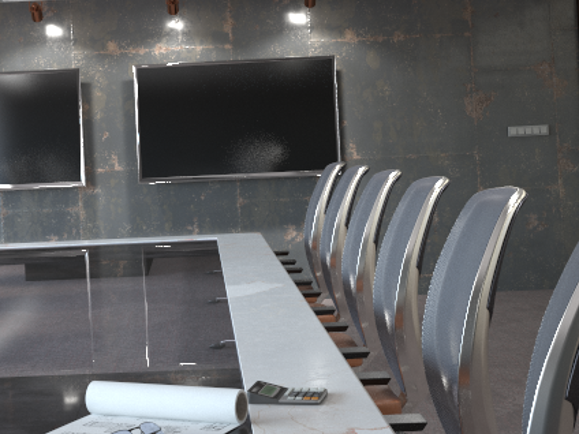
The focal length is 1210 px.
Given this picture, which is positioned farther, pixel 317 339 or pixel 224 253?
pixel 224 253

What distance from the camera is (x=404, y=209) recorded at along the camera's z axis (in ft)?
13.9

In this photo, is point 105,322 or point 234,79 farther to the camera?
point 234,79

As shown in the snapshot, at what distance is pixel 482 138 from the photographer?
9.96 metres

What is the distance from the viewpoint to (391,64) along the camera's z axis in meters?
9.87

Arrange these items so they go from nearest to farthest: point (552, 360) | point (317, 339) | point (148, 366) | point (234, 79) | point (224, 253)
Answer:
point (552, 360)
point (148, 366)
point (317, 339)
point (224, 253)
point (234, 79)

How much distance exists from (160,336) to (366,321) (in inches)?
58.9

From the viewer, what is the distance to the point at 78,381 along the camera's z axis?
9.81 feet

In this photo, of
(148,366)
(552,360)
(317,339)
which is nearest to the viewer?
(552,360)

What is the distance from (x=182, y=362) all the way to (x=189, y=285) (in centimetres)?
167

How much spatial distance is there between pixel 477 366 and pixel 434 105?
23.1 feet

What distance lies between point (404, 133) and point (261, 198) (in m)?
1.27

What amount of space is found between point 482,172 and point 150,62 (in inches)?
111

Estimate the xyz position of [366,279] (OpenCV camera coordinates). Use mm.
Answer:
(299, 242, 4903)

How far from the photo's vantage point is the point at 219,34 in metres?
9.76

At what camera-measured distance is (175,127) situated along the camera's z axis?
31.7 ft

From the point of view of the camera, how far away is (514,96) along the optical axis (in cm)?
996

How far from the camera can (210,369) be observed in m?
3.10

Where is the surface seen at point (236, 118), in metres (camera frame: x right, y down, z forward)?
(-0.42, -0.79, 9.68)

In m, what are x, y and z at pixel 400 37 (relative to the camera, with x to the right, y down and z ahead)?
(0.89, -1.45, 9.86)

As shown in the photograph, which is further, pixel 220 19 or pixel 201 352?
pixel 220 19

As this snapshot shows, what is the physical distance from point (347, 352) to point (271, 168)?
5910 millimetres

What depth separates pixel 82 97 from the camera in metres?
9.70
